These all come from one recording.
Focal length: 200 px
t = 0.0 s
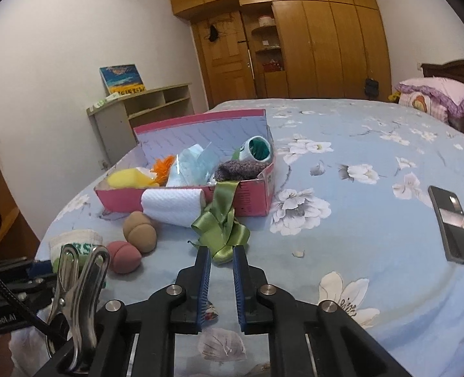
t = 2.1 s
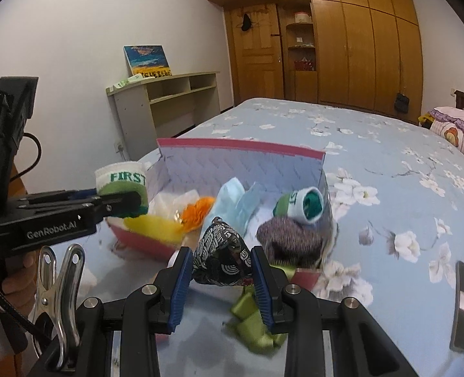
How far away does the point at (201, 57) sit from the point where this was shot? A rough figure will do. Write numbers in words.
two thousand two hundred ten millimetres
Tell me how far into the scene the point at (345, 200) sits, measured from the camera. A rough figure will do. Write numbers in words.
two hundred ninety-three millimetres
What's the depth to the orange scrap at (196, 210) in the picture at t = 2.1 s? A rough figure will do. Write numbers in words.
two hundred twenty-five millimetres
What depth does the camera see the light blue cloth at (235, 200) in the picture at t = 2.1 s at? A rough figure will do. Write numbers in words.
two hundred forty-nine millimetres
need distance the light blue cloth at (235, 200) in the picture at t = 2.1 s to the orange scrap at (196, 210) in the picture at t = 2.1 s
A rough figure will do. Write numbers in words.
fifty-two millimetres
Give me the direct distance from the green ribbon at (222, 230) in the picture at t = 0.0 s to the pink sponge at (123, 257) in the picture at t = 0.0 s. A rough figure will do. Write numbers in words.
one hundred ten millimetres
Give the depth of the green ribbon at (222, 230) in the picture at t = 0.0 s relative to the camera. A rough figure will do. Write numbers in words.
two hundred two millimetres
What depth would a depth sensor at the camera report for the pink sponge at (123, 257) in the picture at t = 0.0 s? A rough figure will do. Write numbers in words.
one hundred seventy-seven millimetres
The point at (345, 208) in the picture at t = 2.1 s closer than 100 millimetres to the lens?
no
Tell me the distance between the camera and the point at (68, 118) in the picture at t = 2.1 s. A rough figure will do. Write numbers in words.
nine hundred forty millimetres
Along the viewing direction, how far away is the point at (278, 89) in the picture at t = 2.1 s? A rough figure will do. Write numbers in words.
two thousand nine hundred eleven millimetres
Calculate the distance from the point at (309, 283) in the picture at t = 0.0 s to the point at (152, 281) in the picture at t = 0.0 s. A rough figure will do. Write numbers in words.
one hundred fifty-three millimetres
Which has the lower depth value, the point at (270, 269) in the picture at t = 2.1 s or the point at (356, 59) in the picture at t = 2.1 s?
the point at (270, 269) in the picture at t = 2.1 s
